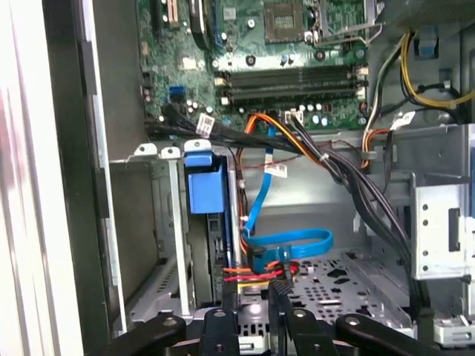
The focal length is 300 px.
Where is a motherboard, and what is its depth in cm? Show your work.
Position in the image: (230, 59)
Opposite edges: (141, 65), (365, 65)
Apparent size = 365 - 141 = 224 px
Real size ≈ 24.5 cm
Distance from the camera = focal length * real size / apparent size = 300 * 24.5 / 224 = 32.8 cm
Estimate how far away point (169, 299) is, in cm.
23.5
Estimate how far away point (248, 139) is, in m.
0.267
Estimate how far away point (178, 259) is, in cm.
20.2
